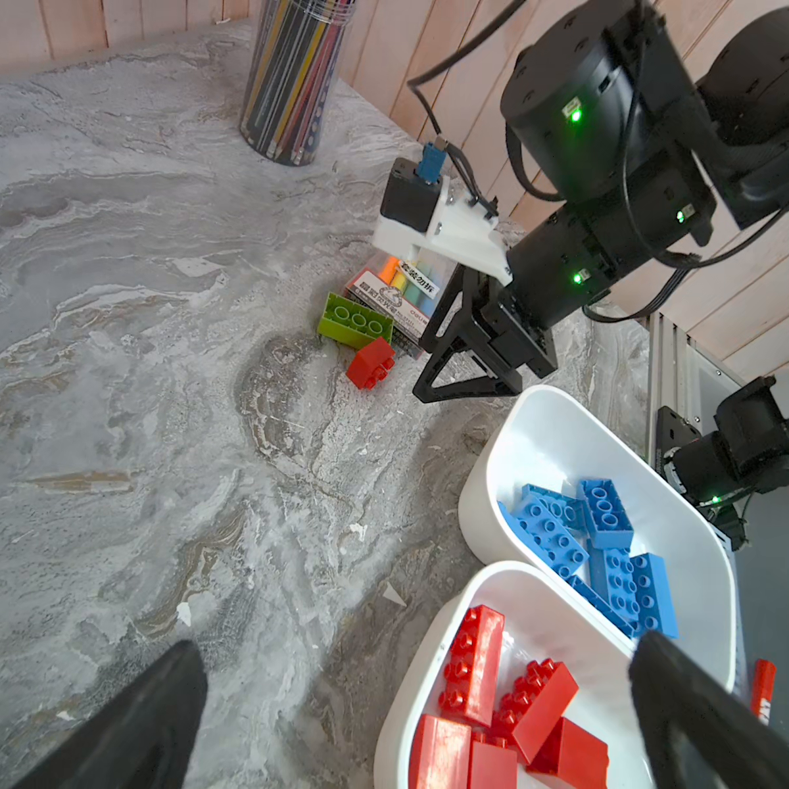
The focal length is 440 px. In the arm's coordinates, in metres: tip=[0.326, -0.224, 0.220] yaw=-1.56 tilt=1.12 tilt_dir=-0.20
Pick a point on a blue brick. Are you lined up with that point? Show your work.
Blue brick: pixel (611, 532)
Going straight down, the gripper lands at: (265, 713)
Gap right in the picture ≈ 0.260 m
Gap up in the picture ≈ 0.121 m
Picture right, in the arm's axes = (cos(yaw), sin(yaw)) = (cos(-1.56), sin(-1.56)) = (0.011, -1.000)
Picture up, in the arm's axes = (-sin(yaw), cos(yaw)) = (1.000, 0.011)
Move = gap right × picture right + gap up × picture up = 0.260 × (0.011, -1.000) + 0.121 × (1.000, 0.011) = (0.124, -0.259) m
Target = tip + move = (0.326, -0.224) + (0.124, -0.259) = (0.450, -0.483) m
Length of the move = √(0.124² + (-0.259)²) = 0.287 m
Lined up (within 0.02 m)? 0.287 ≥ 0.02, so no
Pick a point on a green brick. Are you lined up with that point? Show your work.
Green brick: pixel (352, 324)
Going straight down, the gripper lands at: (265, 713)
Gap right in the picture ≈ 0.022 m
Gap up in the picture ≈ 0.269 m
Picture right, in the arm's axes = (cos(yaw), sin(yaw)) = (cos(-1.56), sin(-1.56)) = (0.011, -1.000)
Picture up, in the arm's axes = (-sin(yaw), cos(yaw)) = (1.000, 0.011)
Move = gap right × picture right + gap up × picture up = 0.022 × (0.011, -1.000) + 0.269 × (1.000, 0.011) = (0.269, -0.019) m
Target = tip + move = (0.326, -0.224) + (0.269, -0.019) = (0.595, -0.243) m
Length of the move = √(0.269² + (-0.019)²) = 0.270 m
Lined up (within 0.02 m)? 0.270 ≥ 0.02, so no
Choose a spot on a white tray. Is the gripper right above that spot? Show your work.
White tray: pixel (554, 448)
Going straight down, the gripper lands at: (265, 713)
Gap right in the picture ≈ 0.237 m
Gap up in the picture ≈ 0.205 m
Picture right, in the arm's axes = (cos(yaw), sin(yaw)) = (cos(-1.56), sin(-1.56)) = (0.011, -1.000)
Picture up, in the arm's axes = (-sin(yaw), cos(yaw)) = (1.000, 0.011)
Move = gap right × picture right + gap up × picture up = 0.237 × (0.011, -1.000) + 0.205 × (1.000, 0.011) = (0.208, -0.235) m
Target = tip + move = (0.326, -0.224) + (0.208, -0.235) = (0.534, -0.459) m
Length of the move = √(0.208² + (-0.235)²) = 0.314 m
Lined up (within 0.02 m)? 0.314 ≥ 0.02, so no
